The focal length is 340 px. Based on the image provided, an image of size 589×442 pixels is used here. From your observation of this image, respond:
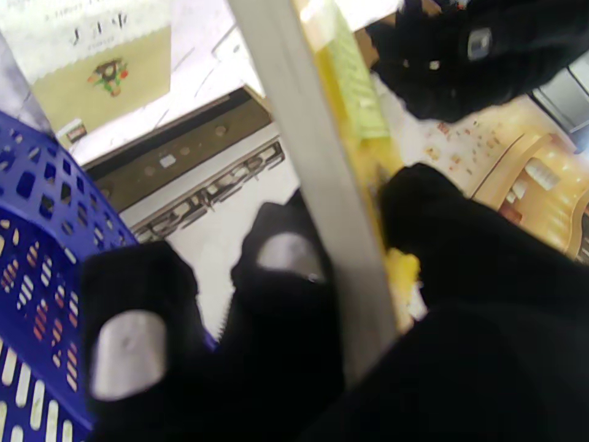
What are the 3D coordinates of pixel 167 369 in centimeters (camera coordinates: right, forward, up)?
(-2.6, 6.7, -3.0)

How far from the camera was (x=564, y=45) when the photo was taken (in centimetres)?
21.5

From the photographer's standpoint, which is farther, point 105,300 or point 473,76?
point 473,76

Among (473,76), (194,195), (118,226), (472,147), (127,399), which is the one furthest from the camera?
(472,147)

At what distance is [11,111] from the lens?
27.4 centimetres

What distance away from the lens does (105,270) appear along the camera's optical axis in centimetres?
7.7

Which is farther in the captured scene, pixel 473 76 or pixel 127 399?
pixel 473 76

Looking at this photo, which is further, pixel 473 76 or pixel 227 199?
pixel 227 199

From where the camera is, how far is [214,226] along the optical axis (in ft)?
1.920

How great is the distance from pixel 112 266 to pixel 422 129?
787mm

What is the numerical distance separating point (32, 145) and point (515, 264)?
1.093ft

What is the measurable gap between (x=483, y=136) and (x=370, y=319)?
86.6 cm

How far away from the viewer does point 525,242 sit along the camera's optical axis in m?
0.069

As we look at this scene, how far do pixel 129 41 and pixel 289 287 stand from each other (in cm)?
32.8

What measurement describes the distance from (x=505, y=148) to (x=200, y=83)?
71.3 cm

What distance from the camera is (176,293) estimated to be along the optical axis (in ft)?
0.254

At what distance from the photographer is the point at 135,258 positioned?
0.080 meters

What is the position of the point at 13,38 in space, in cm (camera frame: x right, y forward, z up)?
(-20.5, 22.9, 13.3)

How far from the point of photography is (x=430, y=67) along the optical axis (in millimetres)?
255

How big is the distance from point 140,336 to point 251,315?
0.077ft

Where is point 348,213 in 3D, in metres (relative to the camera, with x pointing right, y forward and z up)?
(0.012, 0.076, 0.002)

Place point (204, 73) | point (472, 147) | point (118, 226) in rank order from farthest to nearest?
point (472, 147) > point (204, 73) > point (118, 226)

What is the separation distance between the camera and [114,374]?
2.54 inches
